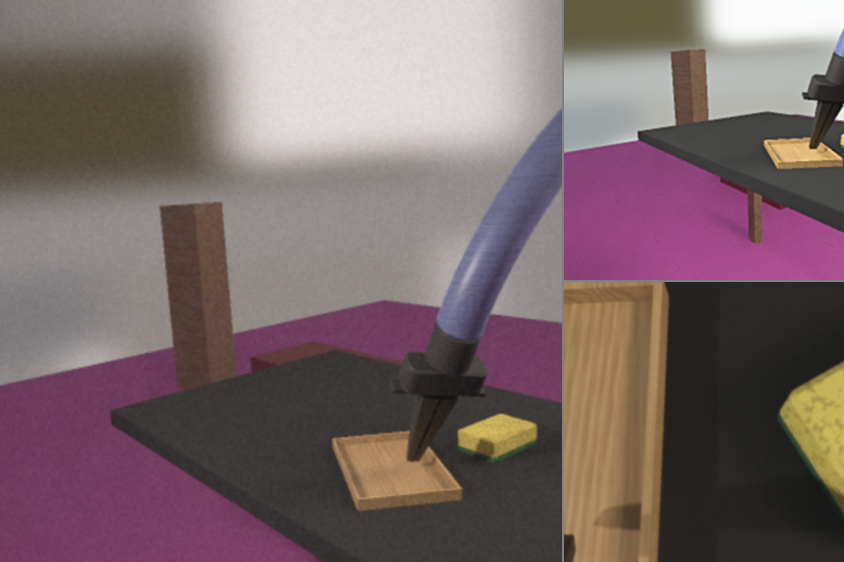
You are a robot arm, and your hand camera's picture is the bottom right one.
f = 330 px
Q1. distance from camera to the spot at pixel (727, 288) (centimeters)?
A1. approx. 13.3 centimeters

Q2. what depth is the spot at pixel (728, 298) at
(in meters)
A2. approx. 0.133 meters

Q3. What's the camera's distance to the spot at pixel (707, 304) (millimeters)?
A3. approx. 133 millimeters

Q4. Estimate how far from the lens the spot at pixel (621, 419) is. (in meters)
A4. approx. 0.122 meters

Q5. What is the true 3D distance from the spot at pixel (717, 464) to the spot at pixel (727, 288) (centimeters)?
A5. approx. 7.1 centimeters

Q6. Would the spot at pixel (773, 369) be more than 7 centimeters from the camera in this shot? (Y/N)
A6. Y

